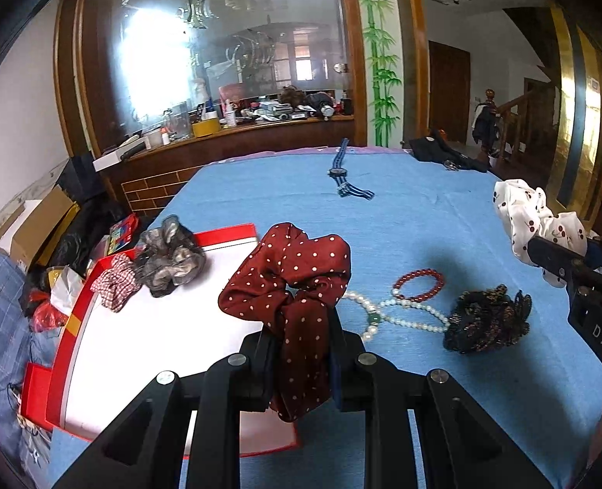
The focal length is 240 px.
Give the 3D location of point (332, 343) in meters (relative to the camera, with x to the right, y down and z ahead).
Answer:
(0.012, 0.038, 0.086)

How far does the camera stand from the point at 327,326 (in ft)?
0.308

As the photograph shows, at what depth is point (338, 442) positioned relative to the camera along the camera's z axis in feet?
0.417

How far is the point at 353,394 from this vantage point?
62mm

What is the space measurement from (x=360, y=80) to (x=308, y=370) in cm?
89.1

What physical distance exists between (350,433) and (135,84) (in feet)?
4.735

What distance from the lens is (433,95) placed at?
3276mm

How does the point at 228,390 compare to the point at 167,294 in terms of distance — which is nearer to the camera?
the point at 228,390

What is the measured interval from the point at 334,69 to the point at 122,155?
96.1 cm

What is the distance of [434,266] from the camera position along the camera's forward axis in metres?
0.263

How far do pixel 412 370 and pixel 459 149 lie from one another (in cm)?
459.8

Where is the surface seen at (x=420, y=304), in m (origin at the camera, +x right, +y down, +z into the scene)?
(0.121, 0.060, 0.214)

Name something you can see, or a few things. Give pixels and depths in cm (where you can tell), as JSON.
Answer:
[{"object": "dark frilly scrunchie", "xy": [486, 322], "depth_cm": 15.1}, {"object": "dark red dotted scrunchie", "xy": [292, 288]}, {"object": "pearl string", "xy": [412, 322]}, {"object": "red tray", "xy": [84, 303]}, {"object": "blue tablecloth", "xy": [420, 226], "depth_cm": 33.4}]

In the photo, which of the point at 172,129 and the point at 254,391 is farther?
the point at 172,129

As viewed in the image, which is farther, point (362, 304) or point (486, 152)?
point (486, 152)

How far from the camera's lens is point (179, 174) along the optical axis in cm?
84.5

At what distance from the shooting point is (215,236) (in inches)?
12.10

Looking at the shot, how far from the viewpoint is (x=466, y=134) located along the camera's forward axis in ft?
11.832
